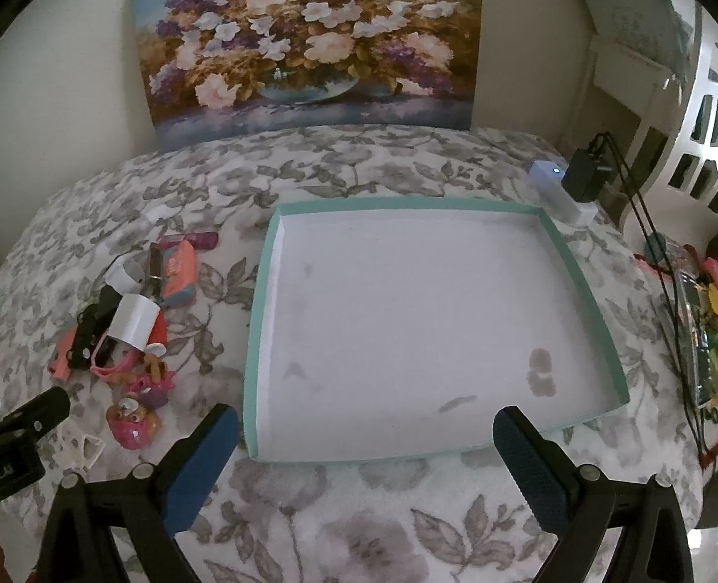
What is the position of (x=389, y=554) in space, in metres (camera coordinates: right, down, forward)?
(0.019, 0.167, 0.142)

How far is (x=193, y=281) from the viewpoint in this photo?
260mm

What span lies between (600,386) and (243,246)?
0.372 m

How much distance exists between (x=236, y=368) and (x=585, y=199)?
0.446 metres

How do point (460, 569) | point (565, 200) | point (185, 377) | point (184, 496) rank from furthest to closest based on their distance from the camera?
point (565, 200) → point (185, 377) → point (460, 569) → point (184, 496)

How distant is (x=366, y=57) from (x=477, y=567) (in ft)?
2.041

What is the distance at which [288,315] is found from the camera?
9.79 inches

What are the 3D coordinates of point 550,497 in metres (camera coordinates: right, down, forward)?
(0.052, 0.054, 0.056)

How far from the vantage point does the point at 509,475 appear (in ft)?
0.557

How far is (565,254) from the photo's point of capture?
10.41 inches

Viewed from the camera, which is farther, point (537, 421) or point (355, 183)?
point (355, 183)

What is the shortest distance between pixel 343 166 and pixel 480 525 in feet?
1.356

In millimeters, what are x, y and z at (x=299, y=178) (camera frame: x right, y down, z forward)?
(-76, -146, 370)

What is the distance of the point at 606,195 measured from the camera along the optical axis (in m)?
0.402

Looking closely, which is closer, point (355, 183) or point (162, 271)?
point (162, 271)

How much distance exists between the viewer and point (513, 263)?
0.282 metres

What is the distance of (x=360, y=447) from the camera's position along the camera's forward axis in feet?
0.616

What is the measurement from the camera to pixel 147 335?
0.212 meters

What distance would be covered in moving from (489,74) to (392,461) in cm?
63.2

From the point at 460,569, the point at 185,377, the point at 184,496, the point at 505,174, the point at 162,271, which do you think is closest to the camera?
the point at 184,496

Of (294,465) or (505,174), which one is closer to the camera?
(294,465)

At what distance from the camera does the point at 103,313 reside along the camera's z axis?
0.727 ft

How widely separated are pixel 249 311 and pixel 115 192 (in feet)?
1.450
